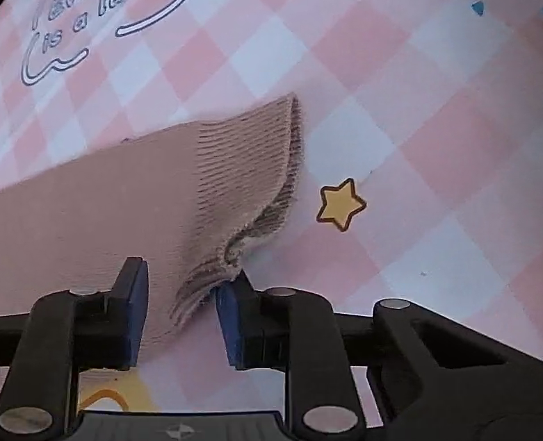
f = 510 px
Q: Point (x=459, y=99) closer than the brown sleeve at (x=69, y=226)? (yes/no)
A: Yes
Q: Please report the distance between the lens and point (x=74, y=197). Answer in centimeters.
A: About 22.2 centimeters
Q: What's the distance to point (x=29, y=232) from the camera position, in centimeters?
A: About 23.5 centimeters
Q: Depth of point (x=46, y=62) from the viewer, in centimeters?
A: About 27.7 centimeters
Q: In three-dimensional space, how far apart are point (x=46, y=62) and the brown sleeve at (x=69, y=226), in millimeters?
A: About 119 millimeters
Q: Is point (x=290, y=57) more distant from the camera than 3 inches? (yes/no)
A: Yes
